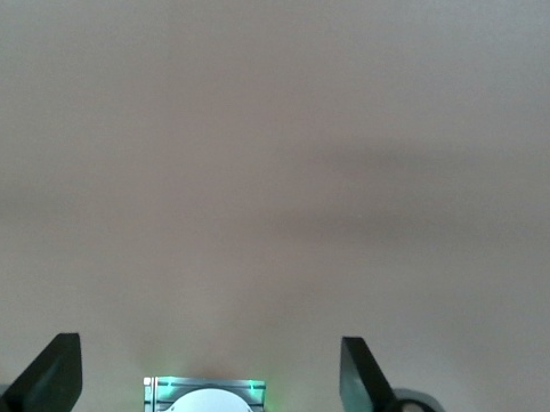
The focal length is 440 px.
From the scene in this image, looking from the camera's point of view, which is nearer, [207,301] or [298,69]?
[298,69]

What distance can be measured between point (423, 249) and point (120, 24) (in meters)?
0.522

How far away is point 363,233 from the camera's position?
2.141 ft

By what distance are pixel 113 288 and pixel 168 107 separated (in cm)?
28.0

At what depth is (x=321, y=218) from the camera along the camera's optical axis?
0.636 m

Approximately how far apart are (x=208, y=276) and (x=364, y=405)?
54.2 cm

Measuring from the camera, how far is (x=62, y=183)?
57.0 centimetres

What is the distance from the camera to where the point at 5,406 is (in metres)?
0.109

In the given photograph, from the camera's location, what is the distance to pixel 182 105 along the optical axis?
0.552 meters

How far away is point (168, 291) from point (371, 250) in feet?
1.003

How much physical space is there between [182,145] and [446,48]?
36.2 cm

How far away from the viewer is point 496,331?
75.1 centimetres

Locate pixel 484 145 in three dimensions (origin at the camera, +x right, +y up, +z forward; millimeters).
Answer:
(288, 84, 624)

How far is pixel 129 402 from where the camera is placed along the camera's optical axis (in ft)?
2.358

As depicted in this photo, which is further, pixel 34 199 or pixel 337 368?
pixel 337 368

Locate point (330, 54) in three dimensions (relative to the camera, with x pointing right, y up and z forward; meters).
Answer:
(0.069, 0.191, 0.551)

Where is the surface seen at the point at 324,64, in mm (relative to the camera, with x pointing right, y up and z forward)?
(62, 179, 555)

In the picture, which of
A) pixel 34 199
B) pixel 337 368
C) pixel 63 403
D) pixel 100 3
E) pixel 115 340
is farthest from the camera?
pixel 337 368

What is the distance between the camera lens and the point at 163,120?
1.823ft

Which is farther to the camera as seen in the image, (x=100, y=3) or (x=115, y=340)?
(x=115, y=340)

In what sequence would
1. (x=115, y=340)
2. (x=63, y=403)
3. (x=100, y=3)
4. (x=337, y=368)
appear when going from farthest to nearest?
(x=337, y=368)
(x=115, y=340)
(x=100, y=3)
(x=63, y=403)

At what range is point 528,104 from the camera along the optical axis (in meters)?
0.609

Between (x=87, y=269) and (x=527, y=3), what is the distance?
683mm
